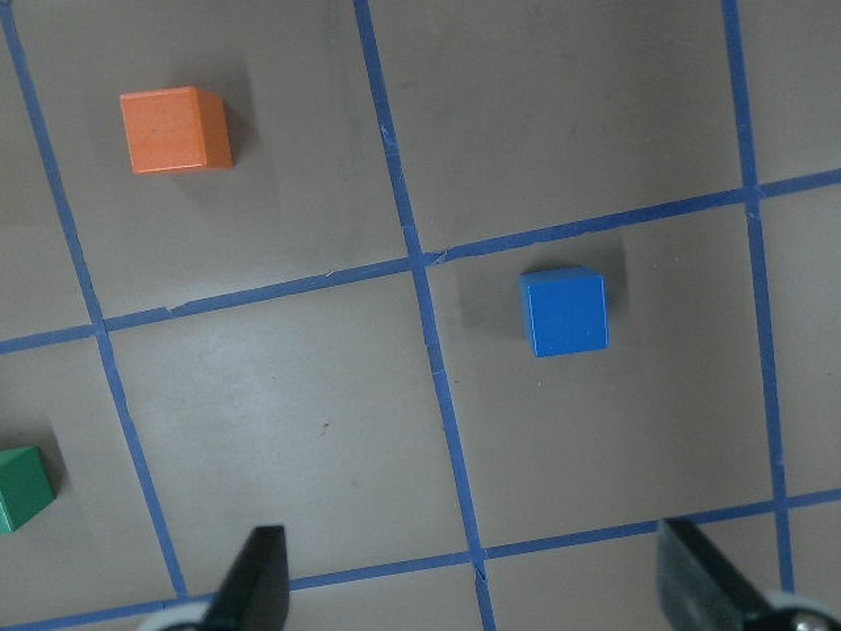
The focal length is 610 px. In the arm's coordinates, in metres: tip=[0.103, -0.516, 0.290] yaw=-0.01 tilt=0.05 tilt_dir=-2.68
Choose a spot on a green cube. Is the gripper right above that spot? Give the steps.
Green cube: pixel (24, 485)
Where the gripper would land: (458, 340)
Gap right in the picture ≈ -0.331 m
Gap up in the picture ≈ -0.102 m
Picture right, in the arm's axes = (cos(yaw), sin(yaw)) = (cos(-0.01), sin(-0.01)) = (1.000, -0.010)
Picture up, in the arm's axes = (-sin(yaw), cos(yaw)) = (0.010, 1.000)
Move = gap right × picture right + gap up × picture up = -0.331 × (1.000, -0.010) + (-0.102) × (0.010, 1.000) = (-0.332, -0.099) m
Goal = tip + move = (0.103, -0.516) + (-0.332, -0.099) = (-0.229, -0.615) m
Distance to move = √((-0.332)² + (-0.099)²) = 0.346 m
Lined up (within 0.02 m)? 0.346 ≥ 0.02, so no
